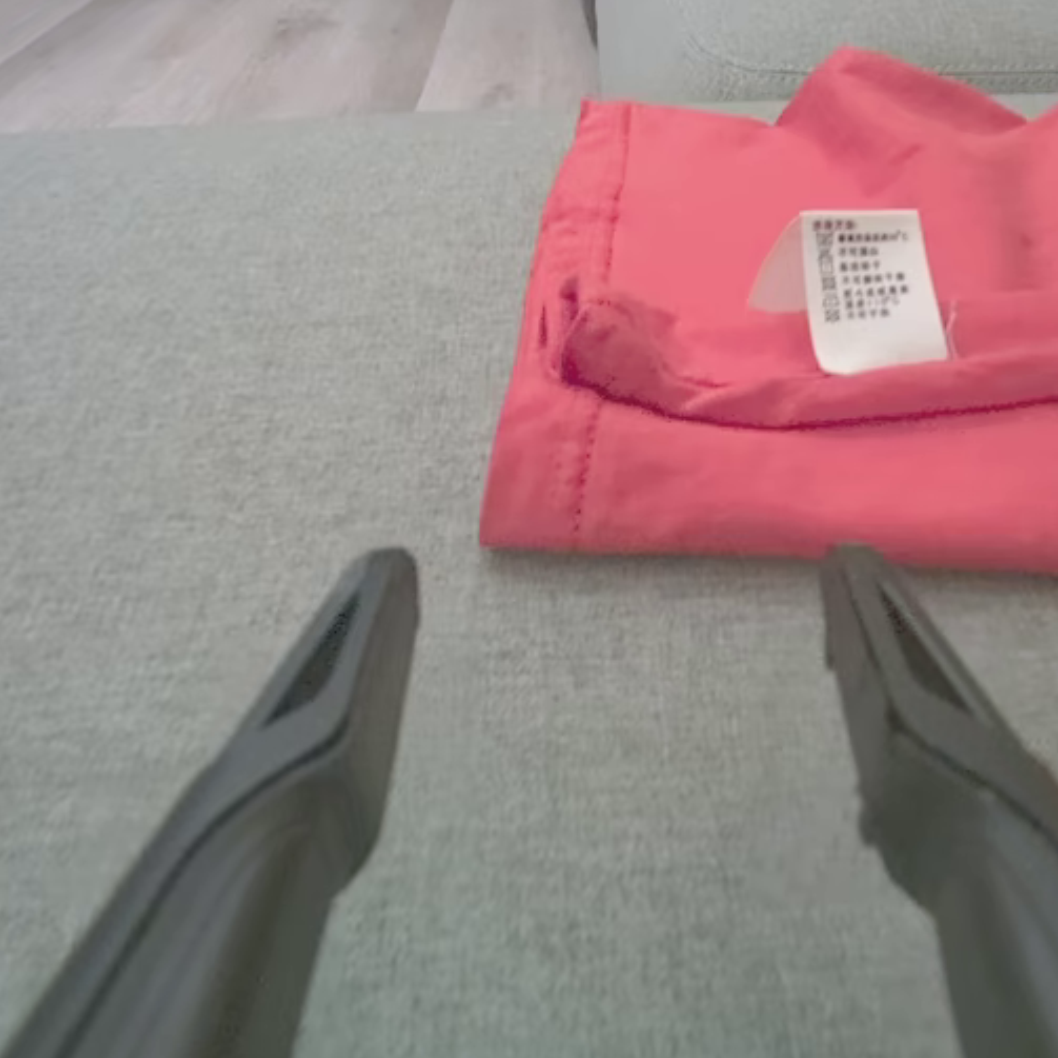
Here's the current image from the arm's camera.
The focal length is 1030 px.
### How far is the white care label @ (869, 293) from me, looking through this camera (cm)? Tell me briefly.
Relative to the camera, the white care label @ (869, 293) sits at a depth of 20.1 cm.

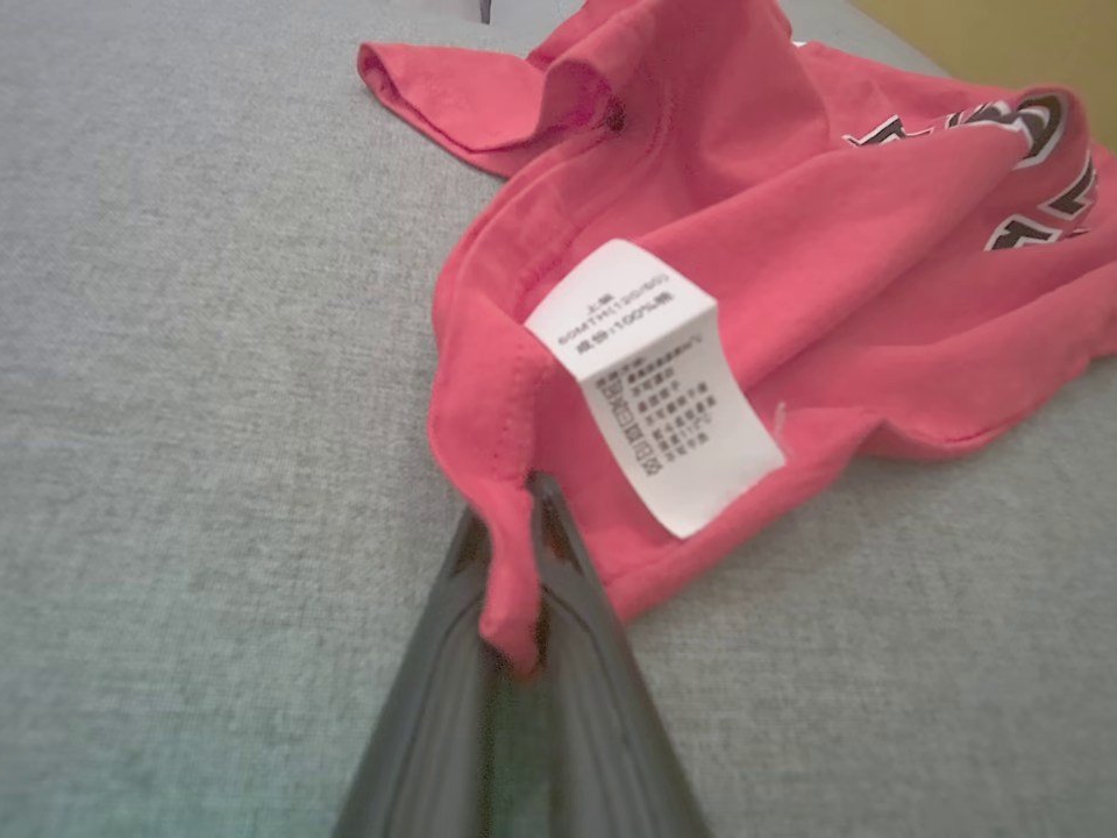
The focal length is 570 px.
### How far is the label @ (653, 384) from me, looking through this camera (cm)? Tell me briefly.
Relative to the camera, the label @ (653, 384) sits at a depth of 9.6 cm.

